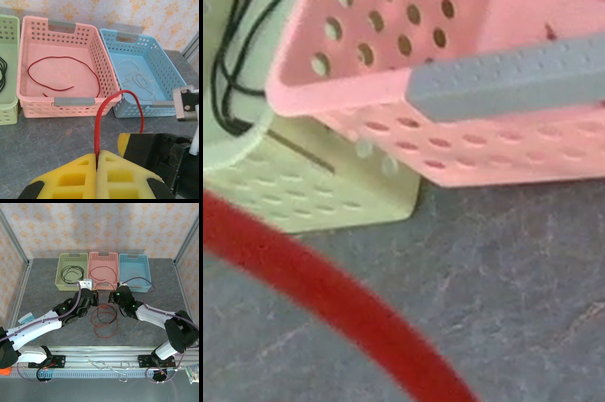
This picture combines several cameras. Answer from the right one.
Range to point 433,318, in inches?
11.1 inches
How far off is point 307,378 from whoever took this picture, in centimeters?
31.4 centimeters
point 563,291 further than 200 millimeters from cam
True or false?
true
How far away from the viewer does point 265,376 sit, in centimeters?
33.2 centimeters
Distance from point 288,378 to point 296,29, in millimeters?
146 millimeters
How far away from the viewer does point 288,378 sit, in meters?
0.321 meters
